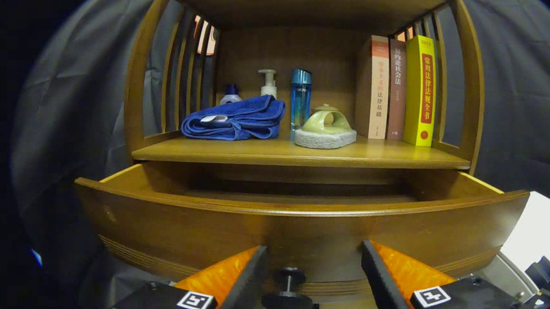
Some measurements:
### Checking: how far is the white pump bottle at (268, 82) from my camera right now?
The white pump bottle at (268, 82) sits about 56 centimeters away.

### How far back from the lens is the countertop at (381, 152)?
Maybe 28 centimeters.

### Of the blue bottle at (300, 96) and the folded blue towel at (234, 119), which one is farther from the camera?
The blue bottle lies farther out.

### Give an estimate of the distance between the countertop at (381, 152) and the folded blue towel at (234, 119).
Straight line: 26 centimeters.

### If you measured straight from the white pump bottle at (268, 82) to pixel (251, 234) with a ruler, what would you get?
Around 52 centimeters, point to point.

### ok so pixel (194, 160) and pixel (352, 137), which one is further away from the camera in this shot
It would be pixel (352, 137).

